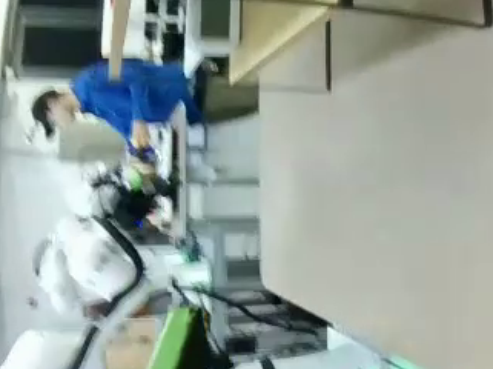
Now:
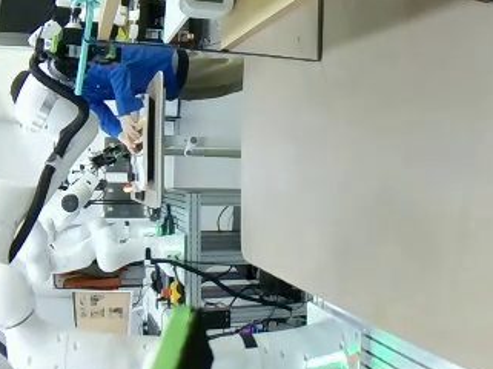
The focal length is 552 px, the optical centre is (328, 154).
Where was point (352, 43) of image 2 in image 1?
[359, 72]
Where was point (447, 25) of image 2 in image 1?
[446, 51]
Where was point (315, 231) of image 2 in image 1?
[329, 258]
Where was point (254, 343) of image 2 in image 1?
out of view
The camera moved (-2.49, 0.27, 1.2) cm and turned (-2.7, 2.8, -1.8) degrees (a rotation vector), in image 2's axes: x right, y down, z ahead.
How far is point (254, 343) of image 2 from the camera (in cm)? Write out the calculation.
Same point in image 1: out of view, so can't triangulate
Estimated depth ≈ 98.5 cm
